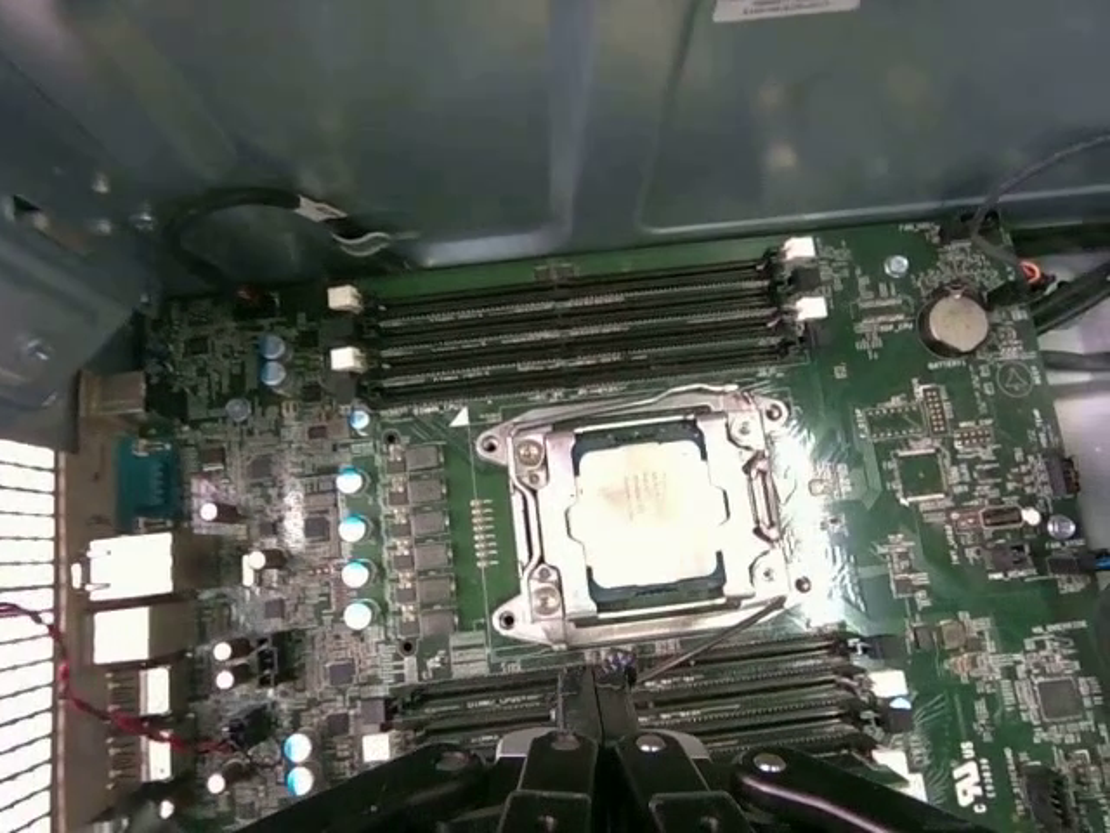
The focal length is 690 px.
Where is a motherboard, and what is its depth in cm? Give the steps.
Location: (453, 485)
Edges: (175, 593), (1077, 521)
Apparent span = √((1077 − 175)² + (593 − 521)²) = 905 px
Physical span ≈ 28.7 cm
Distance from the camera = focal length × physical span ÷ apparent span = 690 × 28.7 ÷ 905 = 21.9 cm
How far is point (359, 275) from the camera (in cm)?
23.6
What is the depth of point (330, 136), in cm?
16.7
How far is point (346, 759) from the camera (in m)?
0.209
